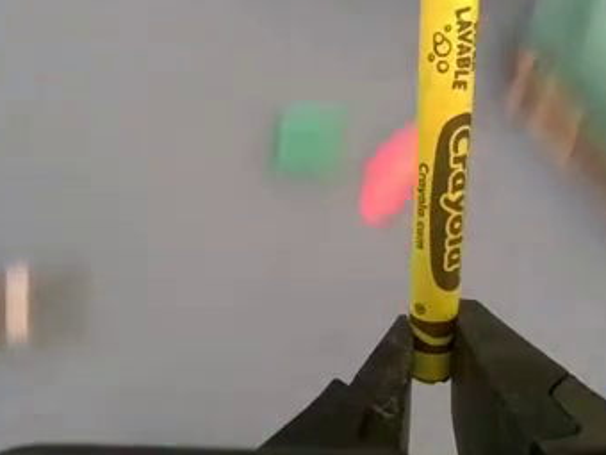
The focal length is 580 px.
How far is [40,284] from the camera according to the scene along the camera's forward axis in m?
0.165

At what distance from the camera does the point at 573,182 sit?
0.665ft

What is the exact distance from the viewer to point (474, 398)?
0.218 ft

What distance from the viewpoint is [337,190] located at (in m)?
0.187

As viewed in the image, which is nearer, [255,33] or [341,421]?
[341,421]

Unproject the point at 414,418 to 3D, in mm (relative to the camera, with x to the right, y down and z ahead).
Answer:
(15, 25, 75)

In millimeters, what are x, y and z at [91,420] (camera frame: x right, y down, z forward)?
(-56, 51, 159)

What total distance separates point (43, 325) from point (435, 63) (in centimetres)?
13.2

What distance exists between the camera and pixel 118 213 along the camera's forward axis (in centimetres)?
17.3

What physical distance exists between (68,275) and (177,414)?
4.9 cm

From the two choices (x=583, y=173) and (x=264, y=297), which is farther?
(x=583, y=173)

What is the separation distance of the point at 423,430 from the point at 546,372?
27 millimetres

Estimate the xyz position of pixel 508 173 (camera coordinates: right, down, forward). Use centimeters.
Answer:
(7.3, -1.9, 19.9)

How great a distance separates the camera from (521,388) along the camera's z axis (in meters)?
0.067

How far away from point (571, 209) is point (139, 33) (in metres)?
0.159

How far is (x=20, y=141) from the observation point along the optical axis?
0.174 metres

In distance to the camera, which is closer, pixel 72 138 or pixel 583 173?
pixel 72 138

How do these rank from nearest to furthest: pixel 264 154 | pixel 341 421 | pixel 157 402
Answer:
pixel 341 421, pixel 157 402, pixel 264 154

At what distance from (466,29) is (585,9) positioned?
15.6cm

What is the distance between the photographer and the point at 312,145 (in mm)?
188

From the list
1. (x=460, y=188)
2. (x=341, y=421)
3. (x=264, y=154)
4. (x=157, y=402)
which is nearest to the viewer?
(x=341, y=421)

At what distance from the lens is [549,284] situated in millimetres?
191

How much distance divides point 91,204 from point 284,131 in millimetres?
60
